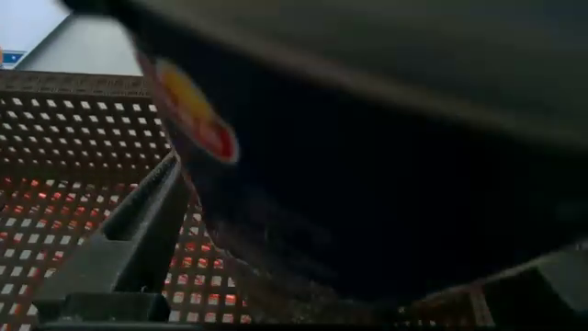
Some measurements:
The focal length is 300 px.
(1) What's the depth of point (28, 259) in this frame in m?
Solution: 0.200
(2) Estimate depth: point (28, 250). Give it in m.
Solution: 0.204
(3) What's the z-distance of point (45, 125) from the camera in m?
Solution: 0.200
(4) How far does point (191, 270) lie from the point of view of this shot in m?
Solution: 0.194
(5) So how far away from us is point (206, 256) in this picture in m?
Solution: 0.199
(6) How far away does point (20, 205) sit from the point where this was shot in m?
Solution: 0.220
(7) Please tell me the depth of point (52, 141) as seen from the camera. Give it in m.
Solution: 0.209
